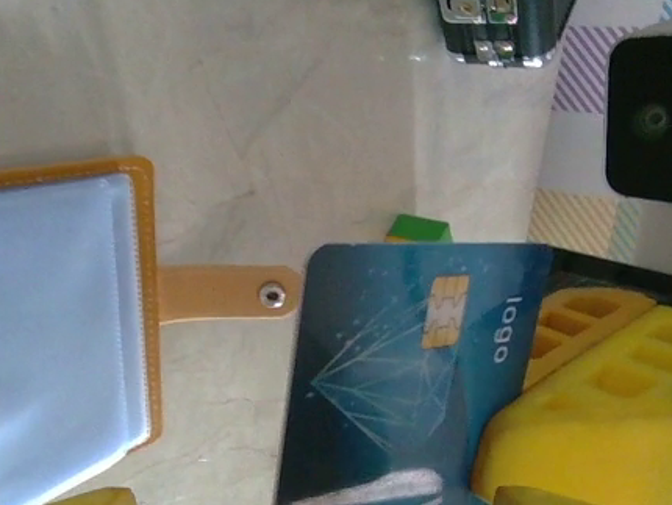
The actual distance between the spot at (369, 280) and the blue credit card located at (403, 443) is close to 2.9 cm.
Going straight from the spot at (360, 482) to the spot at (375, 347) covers 2.2 cm.
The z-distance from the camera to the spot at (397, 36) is 33.2 cm.
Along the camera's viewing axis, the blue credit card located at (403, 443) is 9.3 cm out.
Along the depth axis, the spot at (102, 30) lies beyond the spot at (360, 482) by 8.8 cm.
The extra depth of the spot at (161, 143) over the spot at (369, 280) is 12.6 cm.
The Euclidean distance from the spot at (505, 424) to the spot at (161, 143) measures 14.9 cm.
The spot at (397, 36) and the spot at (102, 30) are 19.0 cm apart.
